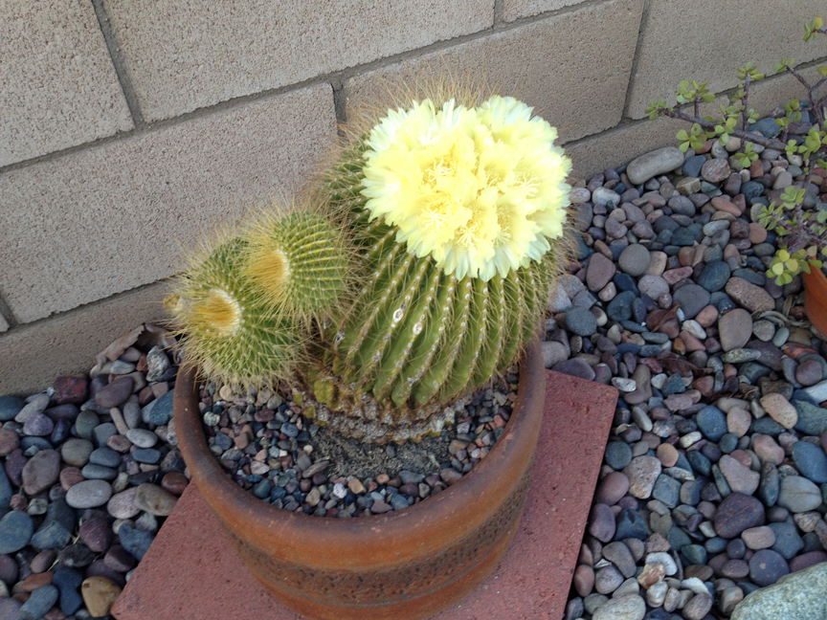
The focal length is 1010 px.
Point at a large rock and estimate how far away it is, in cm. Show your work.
Position in the image: (654, 165)
Opposite edges: (627, 175), (682, 153)
Span in pixels = √((682 - 627)² + (175 - 153)²) = 59 px
Real span ≈ 8.1 cm
Depth = focal length · real span / span in pixels = 1010 · 8.1 / 59 = 138.7 cm
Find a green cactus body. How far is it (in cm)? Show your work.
Position in the image: (416, 327)
Opposite edges: (376, 439), (448, 166)
Span in pixels = √((448 - 376)² + (439 - 166)²) = 282 px
Real span ≈ 21.7 cm
Depth = focal length · real span / span in pixels = 1010 · 21.7 / 282 = 77.7 cm
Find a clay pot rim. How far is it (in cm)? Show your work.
Position in the image: (363, 525)
Opposite edges: (199, 485), (532, 451)
Span in pixels = √((532 - 199)² + (485 - 451)²) = 335 px
Real span ≈ 26.5 cm
Depth = focal length · real span / span in pixels = 1010 · 26.5 / 335 = 79.9 cm
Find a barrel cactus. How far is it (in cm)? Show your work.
Position in the image: (392, 272)
Opposite edges: (226, 381), (565, 157)
Span in pixels = √((565 - 226)² + (381 - 157)²) = 406 px
Real span ≈ 30.0 cm
Depth = focal length · real span / span in pixels = 1010 · 30.0 / 406 = 74.6 cm
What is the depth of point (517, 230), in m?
0.688
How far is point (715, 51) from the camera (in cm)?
132.7
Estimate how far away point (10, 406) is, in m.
1.105
